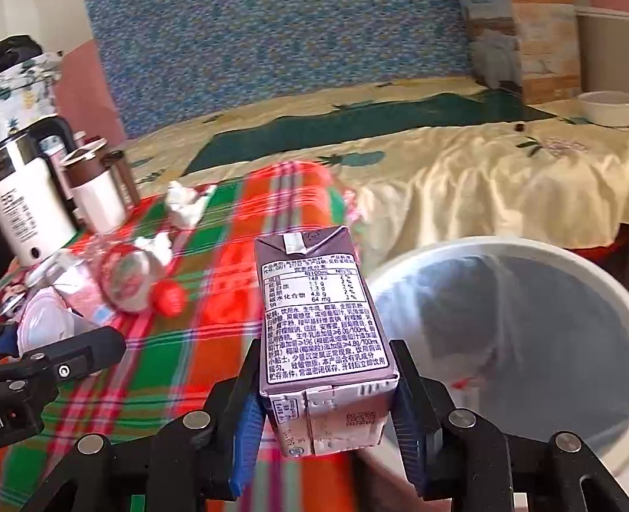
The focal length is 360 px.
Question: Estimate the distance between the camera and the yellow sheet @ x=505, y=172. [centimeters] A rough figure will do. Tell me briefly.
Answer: I'd estimate 60 cm.

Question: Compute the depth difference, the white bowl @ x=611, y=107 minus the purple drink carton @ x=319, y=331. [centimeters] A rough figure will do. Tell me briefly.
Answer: Depth difference is 60 cm.

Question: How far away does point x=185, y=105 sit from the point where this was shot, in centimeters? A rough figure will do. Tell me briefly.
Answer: About 149 cm from the camera.

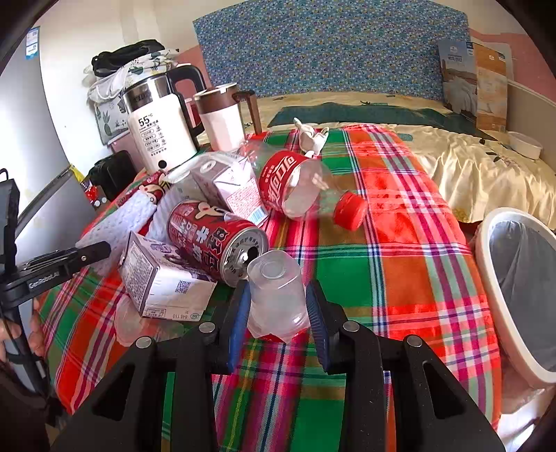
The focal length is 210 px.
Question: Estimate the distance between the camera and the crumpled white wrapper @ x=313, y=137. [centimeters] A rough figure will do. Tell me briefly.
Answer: I'd estimate 29 cm.

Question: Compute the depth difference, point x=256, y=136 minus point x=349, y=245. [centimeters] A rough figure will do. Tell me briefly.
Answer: Depth difference is 26 cm.

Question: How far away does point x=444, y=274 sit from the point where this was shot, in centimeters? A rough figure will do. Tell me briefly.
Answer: About 13 cm from the camera.

